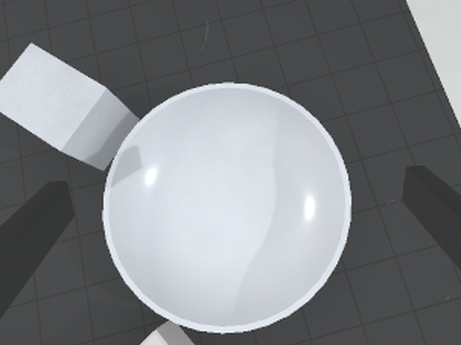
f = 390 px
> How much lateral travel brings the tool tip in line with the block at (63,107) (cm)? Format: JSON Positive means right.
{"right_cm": -8.9}
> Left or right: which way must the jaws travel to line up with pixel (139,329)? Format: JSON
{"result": "left"}
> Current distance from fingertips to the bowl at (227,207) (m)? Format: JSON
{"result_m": 0.107}
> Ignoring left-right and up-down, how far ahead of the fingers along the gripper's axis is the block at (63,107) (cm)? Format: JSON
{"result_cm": 8.7}
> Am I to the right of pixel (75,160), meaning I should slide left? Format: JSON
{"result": true}
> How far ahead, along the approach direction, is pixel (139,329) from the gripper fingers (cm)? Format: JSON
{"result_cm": 5.8}
